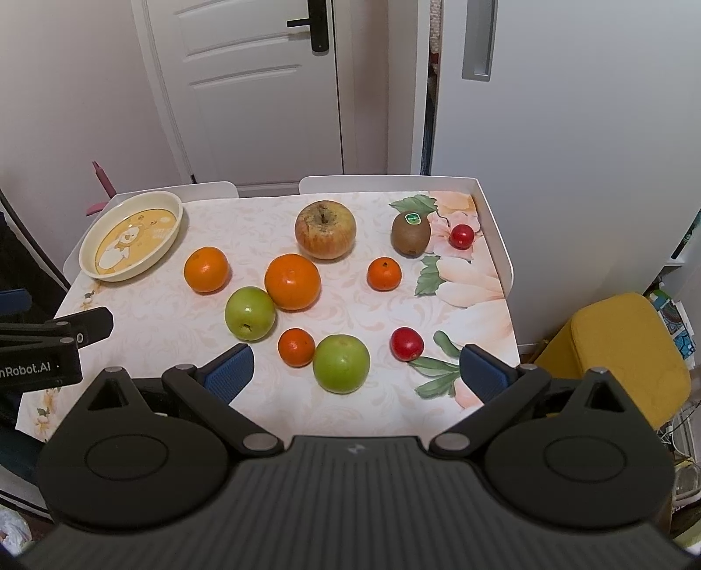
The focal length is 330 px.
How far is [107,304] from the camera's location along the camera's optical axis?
0.365 metres

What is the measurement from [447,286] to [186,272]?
31.4 cm

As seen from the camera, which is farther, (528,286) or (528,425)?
(528,286)

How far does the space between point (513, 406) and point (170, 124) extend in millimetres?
1610

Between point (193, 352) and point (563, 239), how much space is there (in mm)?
750

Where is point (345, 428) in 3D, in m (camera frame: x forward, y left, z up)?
(0.269, 0.009, -0.139)

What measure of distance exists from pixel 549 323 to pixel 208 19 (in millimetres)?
1650

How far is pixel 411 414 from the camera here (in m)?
0.274

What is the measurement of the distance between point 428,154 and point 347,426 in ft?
1.454

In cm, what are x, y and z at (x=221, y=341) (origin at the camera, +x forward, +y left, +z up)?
(33.0, 14.6, -7.5)

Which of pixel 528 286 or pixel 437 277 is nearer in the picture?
pixel 437 277

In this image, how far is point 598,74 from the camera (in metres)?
0.348

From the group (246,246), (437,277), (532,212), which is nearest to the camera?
(437,277)

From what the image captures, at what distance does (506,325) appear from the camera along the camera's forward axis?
326mm

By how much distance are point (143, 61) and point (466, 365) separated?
1.567 m

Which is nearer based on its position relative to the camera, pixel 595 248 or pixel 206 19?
pixel 595 248

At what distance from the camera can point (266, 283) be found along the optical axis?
0.340 meters

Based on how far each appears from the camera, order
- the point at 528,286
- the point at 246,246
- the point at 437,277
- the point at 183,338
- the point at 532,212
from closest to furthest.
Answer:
the point at 183,338
the point at 437,277
the point at 246,246
the point at 532,212
the point at 528,286

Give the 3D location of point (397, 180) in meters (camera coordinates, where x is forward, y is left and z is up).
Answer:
(0.469, -0.063, 0.138)

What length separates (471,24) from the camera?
13.32 inches

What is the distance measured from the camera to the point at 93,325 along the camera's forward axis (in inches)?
5.40

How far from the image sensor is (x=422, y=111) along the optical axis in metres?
0.455

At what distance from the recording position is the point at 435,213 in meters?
0.462
